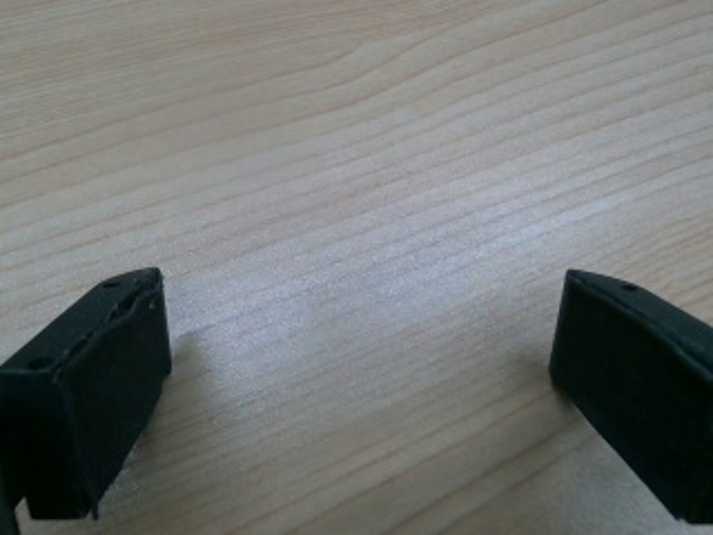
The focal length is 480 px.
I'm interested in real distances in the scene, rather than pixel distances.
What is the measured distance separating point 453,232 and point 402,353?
3.4 cm

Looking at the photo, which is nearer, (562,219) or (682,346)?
(682,346)

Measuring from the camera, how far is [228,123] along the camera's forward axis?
13.0 cm

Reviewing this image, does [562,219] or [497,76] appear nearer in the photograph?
[562,219]

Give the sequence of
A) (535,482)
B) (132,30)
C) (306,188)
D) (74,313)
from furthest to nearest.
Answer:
(132,30), (306,188), (535,482), (74,313)

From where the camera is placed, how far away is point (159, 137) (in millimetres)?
126

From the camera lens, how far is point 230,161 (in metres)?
0.124

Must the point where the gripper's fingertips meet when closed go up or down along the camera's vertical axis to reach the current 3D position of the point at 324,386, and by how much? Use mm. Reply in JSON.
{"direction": "down", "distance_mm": 18}

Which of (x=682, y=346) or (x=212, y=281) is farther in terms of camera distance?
(x=212, y=281)

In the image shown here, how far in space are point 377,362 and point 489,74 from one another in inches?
3.77

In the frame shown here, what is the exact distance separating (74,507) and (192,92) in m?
0.111

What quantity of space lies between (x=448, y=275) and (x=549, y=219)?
0.031 m

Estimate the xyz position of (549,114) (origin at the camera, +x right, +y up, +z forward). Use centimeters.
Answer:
(5.4, 4.3, 14.1)

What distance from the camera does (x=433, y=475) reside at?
3.68 inches

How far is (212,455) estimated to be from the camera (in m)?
0.091

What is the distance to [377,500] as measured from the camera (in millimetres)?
90

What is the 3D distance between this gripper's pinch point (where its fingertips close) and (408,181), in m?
0.034

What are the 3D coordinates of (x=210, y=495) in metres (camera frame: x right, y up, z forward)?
(-0.027, -0.043, 0.088)

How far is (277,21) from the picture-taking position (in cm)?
15.2

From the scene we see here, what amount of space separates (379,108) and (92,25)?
0.096 meters

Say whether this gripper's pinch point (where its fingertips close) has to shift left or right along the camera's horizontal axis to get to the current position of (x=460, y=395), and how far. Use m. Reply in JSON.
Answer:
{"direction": "right", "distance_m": 0.021}

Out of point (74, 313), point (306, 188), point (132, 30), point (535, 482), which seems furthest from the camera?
point (132, 30)

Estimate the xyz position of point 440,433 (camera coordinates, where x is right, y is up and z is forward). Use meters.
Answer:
(0.016, -0.033, 0.097)

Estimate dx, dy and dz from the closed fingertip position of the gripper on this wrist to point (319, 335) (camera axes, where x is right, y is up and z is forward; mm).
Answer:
(-8, -8, -9)

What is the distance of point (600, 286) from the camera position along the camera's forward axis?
3.27 inches

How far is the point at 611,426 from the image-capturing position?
3.16 inches
